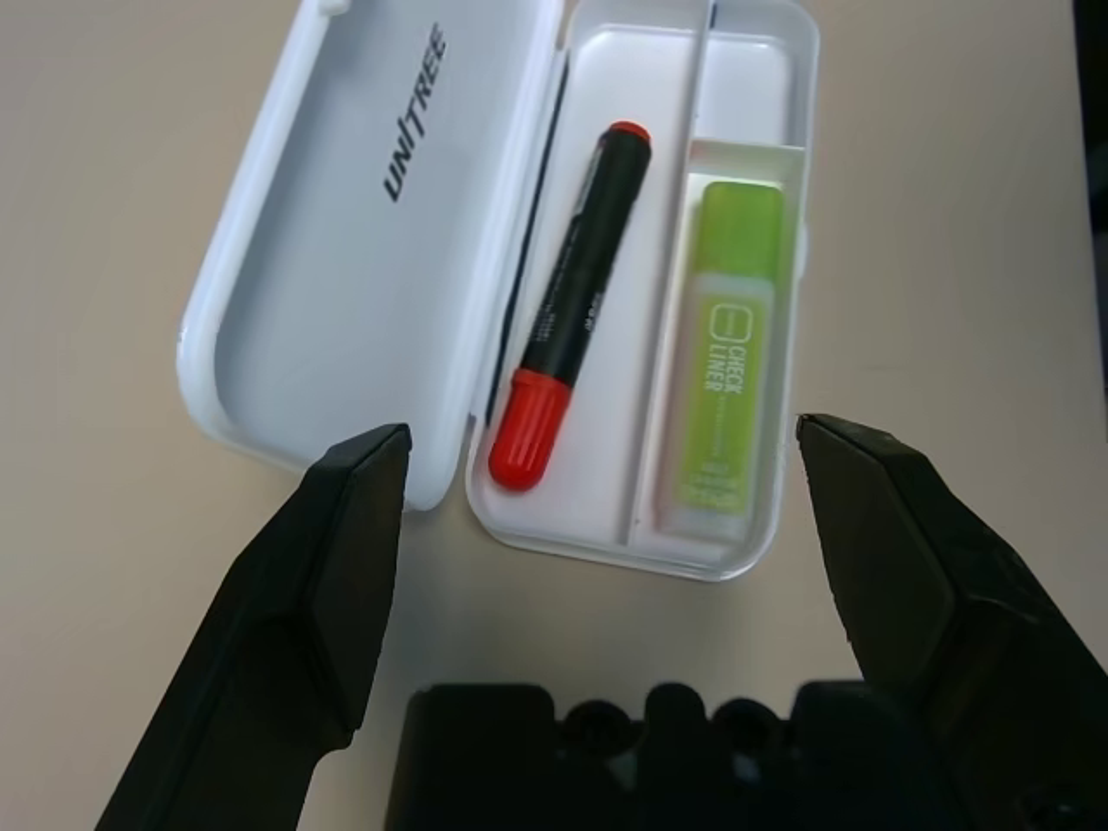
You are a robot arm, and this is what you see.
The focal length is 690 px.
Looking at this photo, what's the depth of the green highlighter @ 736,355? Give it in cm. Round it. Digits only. 20
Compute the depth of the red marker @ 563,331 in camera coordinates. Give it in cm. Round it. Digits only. 20
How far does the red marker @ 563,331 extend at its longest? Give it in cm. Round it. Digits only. 12
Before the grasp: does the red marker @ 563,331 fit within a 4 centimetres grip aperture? Yes
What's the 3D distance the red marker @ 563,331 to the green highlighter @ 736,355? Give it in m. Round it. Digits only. 0.05
